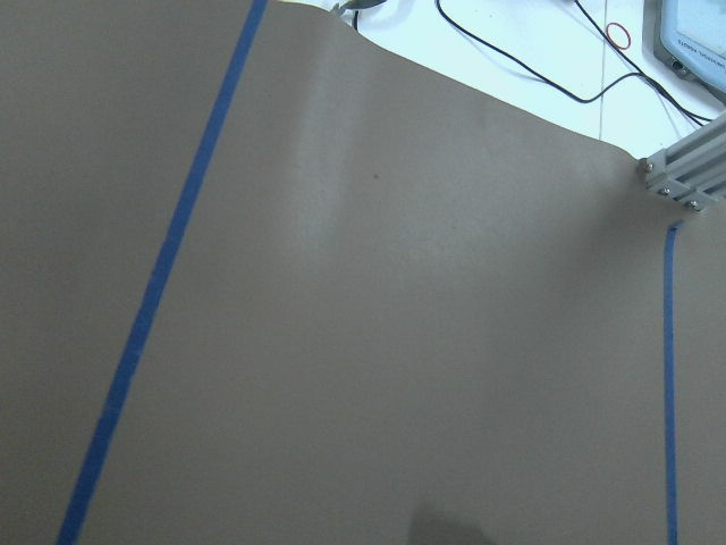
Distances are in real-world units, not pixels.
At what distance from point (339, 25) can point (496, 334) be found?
27.3 cm

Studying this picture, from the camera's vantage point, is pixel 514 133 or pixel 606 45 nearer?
pixel 514 133

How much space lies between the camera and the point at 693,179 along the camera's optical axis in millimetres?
461

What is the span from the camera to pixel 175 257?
33.4cm

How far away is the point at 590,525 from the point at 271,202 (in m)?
0.32

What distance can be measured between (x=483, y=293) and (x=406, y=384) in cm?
9.6

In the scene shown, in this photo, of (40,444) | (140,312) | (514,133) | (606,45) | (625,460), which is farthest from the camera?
(606,45)

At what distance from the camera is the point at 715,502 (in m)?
0.41

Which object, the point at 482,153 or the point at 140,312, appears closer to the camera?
the point at 140,312

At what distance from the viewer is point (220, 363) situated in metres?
0.33

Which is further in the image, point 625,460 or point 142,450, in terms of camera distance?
point 625,460

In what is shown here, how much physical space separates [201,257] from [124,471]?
0.13 meters

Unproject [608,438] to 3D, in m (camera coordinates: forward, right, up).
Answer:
(0.398, 0.185, -0.123)

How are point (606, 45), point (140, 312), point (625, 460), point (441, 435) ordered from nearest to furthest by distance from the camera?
1. point (140, 312)
2. point (441, 435)
3. point (625, 460)
4. point (606, 45)

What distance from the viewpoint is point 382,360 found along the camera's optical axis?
1.177 feet

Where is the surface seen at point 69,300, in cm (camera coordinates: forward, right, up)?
(30.8, -17.2, -1.4)

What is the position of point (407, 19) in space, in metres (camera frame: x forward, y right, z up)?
(0.600, 0.050, 0.291)

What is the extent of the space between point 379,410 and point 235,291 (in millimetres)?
122

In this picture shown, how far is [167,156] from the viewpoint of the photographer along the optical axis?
0.35 meters

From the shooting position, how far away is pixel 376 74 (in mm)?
425

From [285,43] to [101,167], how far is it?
0.17 metres

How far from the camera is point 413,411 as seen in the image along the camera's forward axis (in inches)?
13.99

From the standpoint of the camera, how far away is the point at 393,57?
1.430 feet
